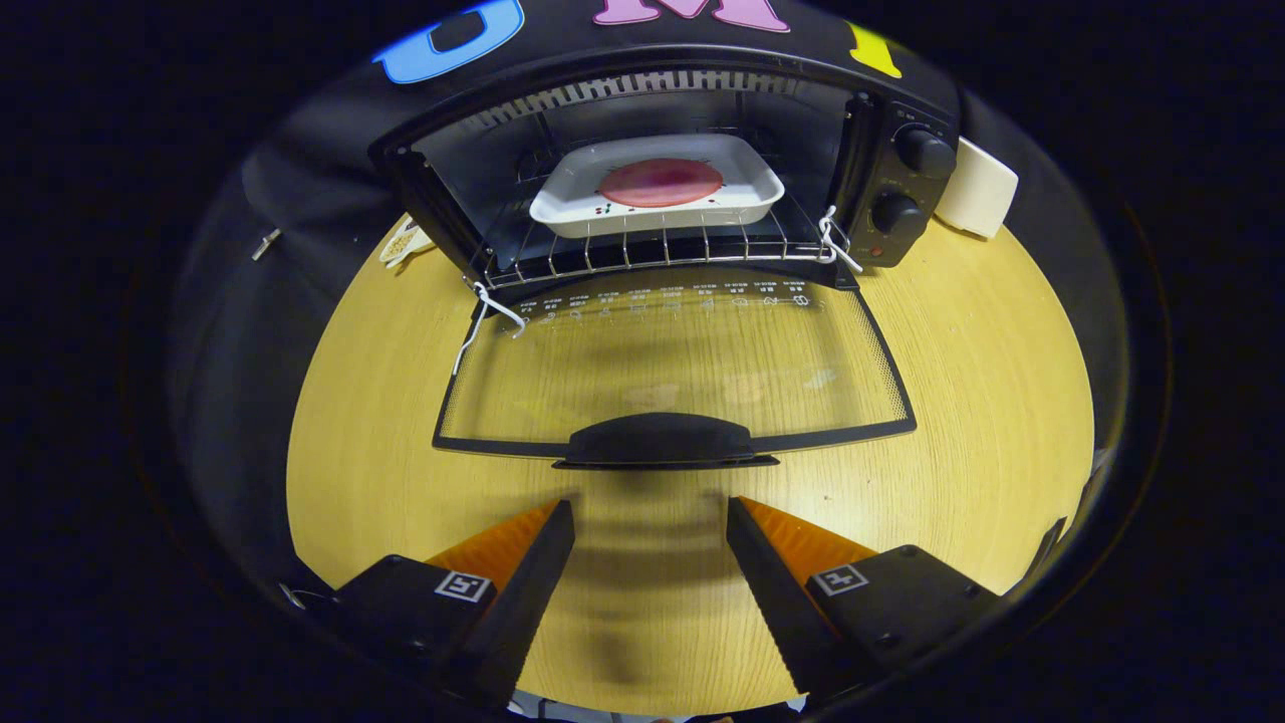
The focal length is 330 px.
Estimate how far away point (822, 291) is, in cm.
22.4
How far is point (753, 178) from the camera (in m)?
0.17
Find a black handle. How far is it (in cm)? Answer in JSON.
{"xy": [663, 439], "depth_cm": 15.8}
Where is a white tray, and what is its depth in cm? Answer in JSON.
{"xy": [571, 206], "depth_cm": 18.5}
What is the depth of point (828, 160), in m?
0.14
